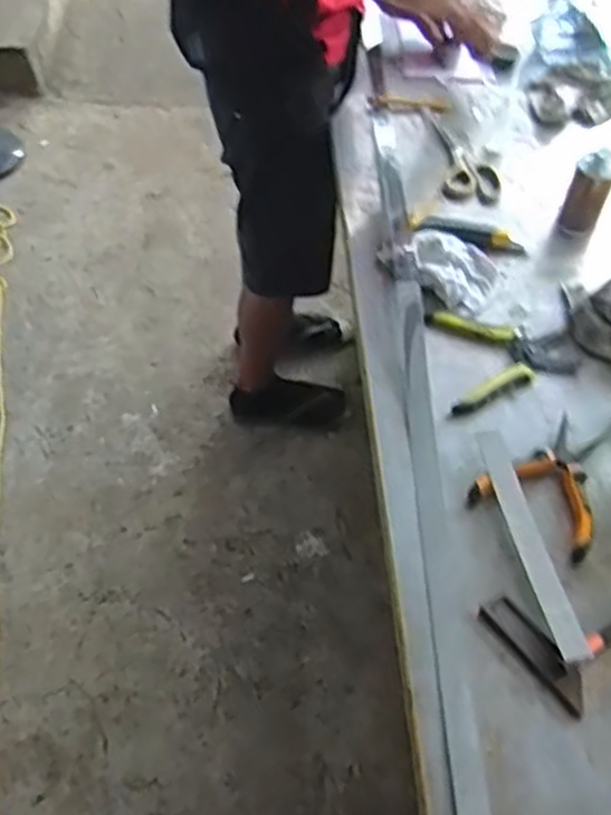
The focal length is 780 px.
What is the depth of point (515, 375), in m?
0.82
